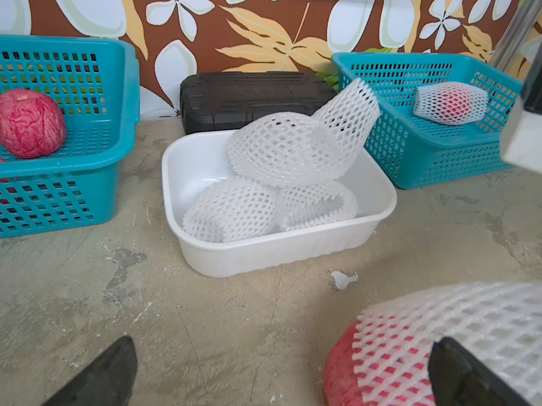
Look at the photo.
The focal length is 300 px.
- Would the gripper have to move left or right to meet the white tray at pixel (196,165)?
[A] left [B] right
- [A]
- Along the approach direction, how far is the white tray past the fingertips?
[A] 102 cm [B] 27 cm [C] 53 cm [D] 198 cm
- [B]
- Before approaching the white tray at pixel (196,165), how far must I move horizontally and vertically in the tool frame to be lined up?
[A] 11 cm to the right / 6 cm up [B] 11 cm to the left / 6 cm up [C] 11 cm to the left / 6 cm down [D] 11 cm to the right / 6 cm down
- [C]
